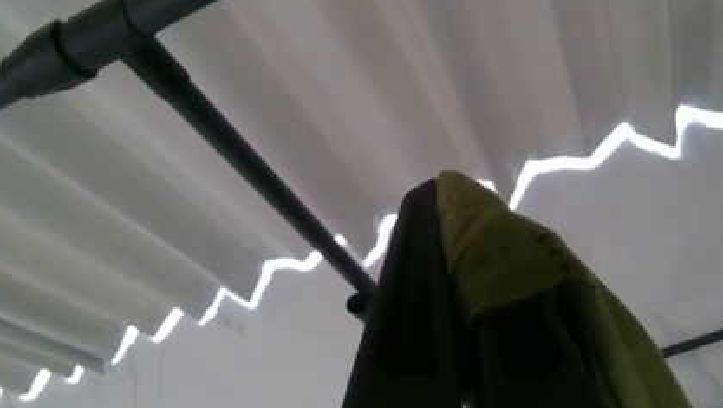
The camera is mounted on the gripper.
Compute the norm of the vector from the spot at pixel [59, 299] to the spot at pixel [612, 65]. Report lengths in feet. Number only. 5.0
Depth-wise, which is further back, the spot at pixel [332, 377] or the spot at pixel [612, 65]? spot at pixel [332, 377]
Estimate how far from the lens the spot at pixel [657, 212] is. Report lengths in feet. Number only. 4.1
In this picture, how far from the camera is the spot at pixel [668, 138] in feet? Number only. 4.3
Let me know the depth of the spot at pixel [371, 214]. Report lengths in feet. Number only. 4.9
How far is the spot at pixel [332, 377] located from the spot at pixel [668, 138] in feet? Number only. 3.4
